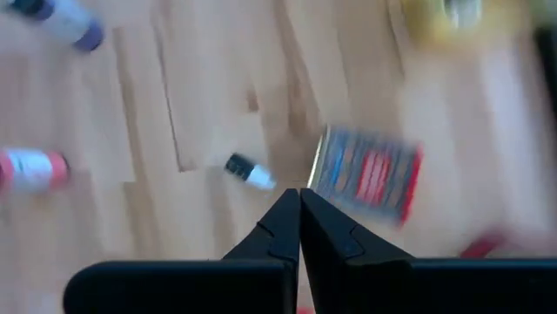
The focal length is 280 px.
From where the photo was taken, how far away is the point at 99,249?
0.899 feet

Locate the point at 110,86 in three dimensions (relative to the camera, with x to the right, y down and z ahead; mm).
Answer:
(-166, -69, 279)

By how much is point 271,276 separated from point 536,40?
14.41 inches

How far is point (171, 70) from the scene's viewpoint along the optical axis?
0.278m

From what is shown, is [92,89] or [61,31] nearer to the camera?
[61,31]

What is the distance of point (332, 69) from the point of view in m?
0.275

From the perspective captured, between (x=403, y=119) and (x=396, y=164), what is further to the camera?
(x=403, y=119)

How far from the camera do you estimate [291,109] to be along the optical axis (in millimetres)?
274

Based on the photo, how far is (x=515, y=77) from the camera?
0.885 ft

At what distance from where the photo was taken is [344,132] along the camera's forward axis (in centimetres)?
22.9

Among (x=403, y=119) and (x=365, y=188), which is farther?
(x=403, y=119)

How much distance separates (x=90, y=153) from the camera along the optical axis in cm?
27.7

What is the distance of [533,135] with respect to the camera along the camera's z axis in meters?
0.268

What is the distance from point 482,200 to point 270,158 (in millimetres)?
207

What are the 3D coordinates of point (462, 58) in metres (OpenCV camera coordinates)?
(0.180, -0.095, 0.272)

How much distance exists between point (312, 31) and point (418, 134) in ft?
0.470

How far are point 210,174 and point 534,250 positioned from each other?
12.46 inches
